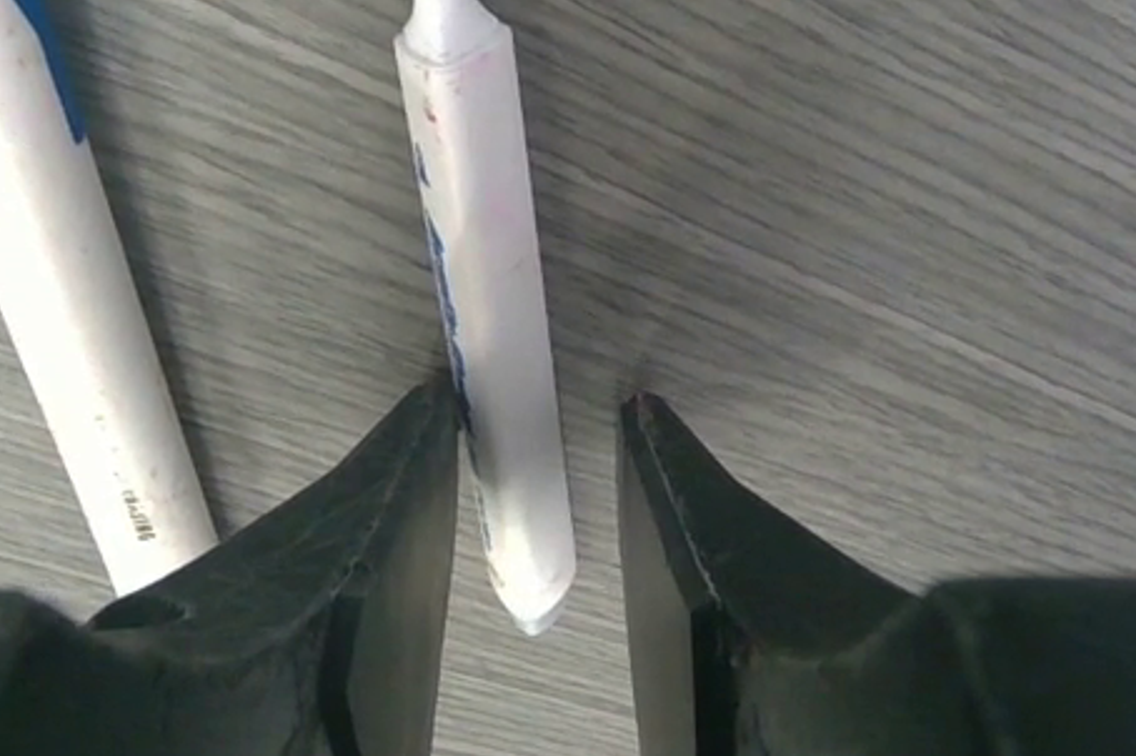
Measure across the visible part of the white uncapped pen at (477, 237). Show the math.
Physical size ≈ 1.2 cm
Opposite edges: (429, 242), (536, 232)
Apparent size = √((536 − 429)² + (242 − 232)²) = 107 px
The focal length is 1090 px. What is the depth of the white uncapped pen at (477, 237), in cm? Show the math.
Depth = focal length × physical size ÷ apparent size = 1090 × 1.2 ÷ 107 = 12.2 cm
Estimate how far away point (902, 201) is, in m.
0.132
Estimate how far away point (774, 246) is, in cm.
13.6
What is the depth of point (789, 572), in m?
0.083
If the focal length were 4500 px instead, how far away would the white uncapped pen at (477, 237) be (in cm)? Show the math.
Depth = focal length × physical size ÷ apparent size = 4500 × 1.2 ÷ 107 = 50.5 cm
